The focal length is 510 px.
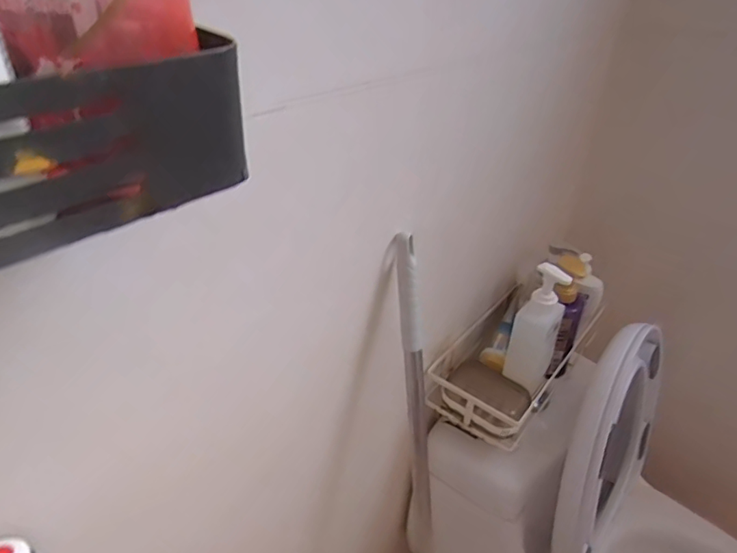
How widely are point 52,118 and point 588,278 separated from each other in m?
0.825

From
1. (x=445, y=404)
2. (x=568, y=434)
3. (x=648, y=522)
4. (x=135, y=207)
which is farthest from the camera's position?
(x=648, y=522)

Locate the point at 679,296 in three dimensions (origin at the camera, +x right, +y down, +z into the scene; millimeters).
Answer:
(495, 31, 785)

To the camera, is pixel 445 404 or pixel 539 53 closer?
pixel 539 53

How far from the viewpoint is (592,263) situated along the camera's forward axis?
2.697ft

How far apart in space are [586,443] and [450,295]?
32.6 cm

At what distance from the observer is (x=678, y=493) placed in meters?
0.949

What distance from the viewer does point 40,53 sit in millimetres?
171

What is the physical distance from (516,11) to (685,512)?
3.079ft

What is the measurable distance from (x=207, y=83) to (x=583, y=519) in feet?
2.816

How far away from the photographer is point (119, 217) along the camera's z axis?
0.189 m

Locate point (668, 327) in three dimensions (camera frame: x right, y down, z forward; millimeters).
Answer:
(501, 85, 826)

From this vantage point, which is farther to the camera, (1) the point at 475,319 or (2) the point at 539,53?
(1) the point at 475,319

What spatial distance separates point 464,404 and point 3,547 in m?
0.554

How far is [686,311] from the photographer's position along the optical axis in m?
0.798

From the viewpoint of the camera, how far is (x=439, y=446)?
0.792m

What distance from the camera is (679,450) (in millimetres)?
878

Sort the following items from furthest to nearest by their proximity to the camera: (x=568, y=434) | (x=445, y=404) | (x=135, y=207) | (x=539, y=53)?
(x=568, y=434) → (x=445, y=404) → (x=539, y=53) → (x=135, y=207)

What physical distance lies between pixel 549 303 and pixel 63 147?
2.093ft

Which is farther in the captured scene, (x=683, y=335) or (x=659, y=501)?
(x=659, y=501)

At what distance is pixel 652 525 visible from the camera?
0.929 m

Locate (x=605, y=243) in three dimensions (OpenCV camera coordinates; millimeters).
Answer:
(372, -52, 779)

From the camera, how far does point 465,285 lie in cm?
85.5
